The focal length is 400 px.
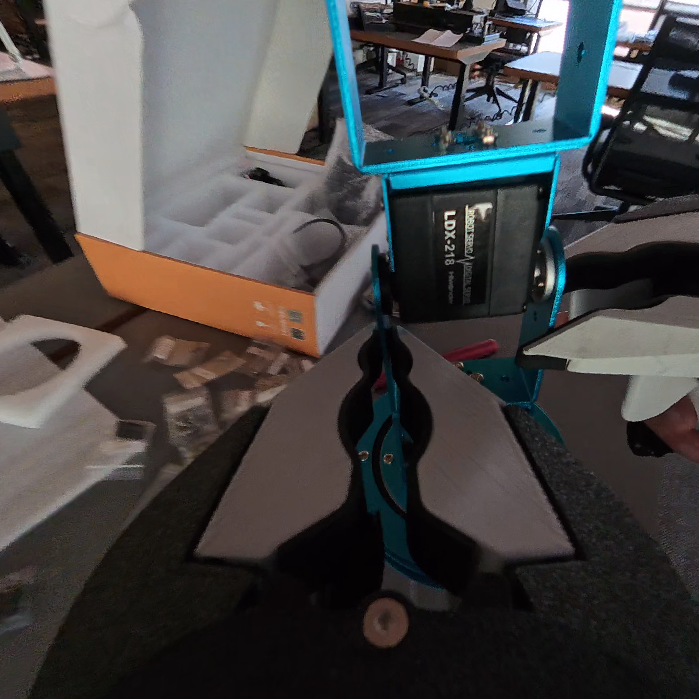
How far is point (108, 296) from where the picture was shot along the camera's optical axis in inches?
21.20

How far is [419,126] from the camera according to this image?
357.8 centimetres

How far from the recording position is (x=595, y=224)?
2.304 metres

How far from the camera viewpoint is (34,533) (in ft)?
1.064

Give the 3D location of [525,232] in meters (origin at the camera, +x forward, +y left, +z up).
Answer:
(0.106, -0.049, 0.032)

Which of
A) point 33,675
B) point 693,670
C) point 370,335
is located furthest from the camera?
point 33,675

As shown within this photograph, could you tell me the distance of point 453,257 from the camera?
111mm

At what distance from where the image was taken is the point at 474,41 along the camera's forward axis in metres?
2.208

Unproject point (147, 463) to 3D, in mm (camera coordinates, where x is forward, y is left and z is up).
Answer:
(366, 174, -100)

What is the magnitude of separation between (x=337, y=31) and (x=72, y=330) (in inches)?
18.74

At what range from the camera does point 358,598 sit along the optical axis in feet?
0.917

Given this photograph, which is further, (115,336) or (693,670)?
(115,336)

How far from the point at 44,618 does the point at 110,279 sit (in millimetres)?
352

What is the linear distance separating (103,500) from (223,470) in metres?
0.328

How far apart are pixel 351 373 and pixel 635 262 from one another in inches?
4.69

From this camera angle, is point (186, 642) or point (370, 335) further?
point (370, 335)

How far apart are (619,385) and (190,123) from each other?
2.012ft

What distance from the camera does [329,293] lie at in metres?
0.432

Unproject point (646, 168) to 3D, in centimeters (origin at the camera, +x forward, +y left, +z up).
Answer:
(173.7, -138.3, 84.2)

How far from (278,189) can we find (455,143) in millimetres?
566

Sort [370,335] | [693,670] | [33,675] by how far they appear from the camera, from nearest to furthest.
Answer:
[693,670] < [370,335] < [33,675]

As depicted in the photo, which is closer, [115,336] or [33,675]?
[33,675]

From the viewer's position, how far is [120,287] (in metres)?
0.511
